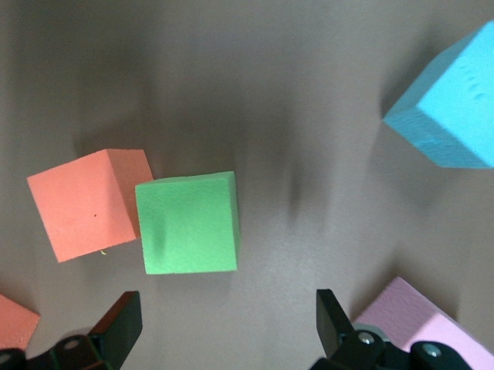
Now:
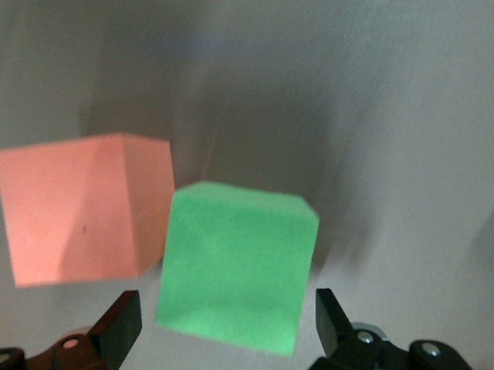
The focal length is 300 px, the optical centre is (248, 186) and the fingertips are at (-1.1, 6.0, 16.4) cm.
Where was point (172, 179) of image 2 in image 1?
[150, 173]
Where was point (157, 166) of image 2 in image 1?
[136, 165]
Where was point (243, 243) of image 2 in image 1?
[187, 205]
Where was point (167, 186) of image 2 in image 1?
[146, 179]
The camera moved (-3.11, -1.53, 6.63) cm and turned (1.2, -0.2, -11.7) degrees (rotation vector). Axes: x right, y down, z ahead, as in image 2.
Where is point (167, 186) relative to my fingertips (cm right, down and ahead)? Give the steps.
Match in image 1: (146, 179)
Lens distortion: small
With the camera's turn undone = (146, 179) rotated by (-1.2, 0.2, 11.7) degrees = (150, 165)
Shift in y = 165 − 186 = -21 px
Pixels from centre = 165 − 186 = -21 px
Depth = (focal length × move down − pixels from centre × move ahead) ÷ shift = (300 × (-1.53) − (-21) × 6.63) ÷ (-21) = (-459 − (-139.23)) ÷ (-21) = -319.77 ÷ (-21) = 15.2 cm
Right of the camera = (x − centre x) × depth ÷ focal length = (167 − 248) × 15.2 ÷ 300 = -4.1 cm
Down from the camera = (y − centre y) × depth ÷ focal length = (186 − 186) × 15.2 ÷ 300 = 0.0 cm
Offset = (right, down, depth) − fingertips = (-4.1, 0.0, 15.2) − (-1.1, 6.0, 16.4) = (-3.0, -6.0, -1.2) cm
If I closed now, would that point be between the fingertips? no
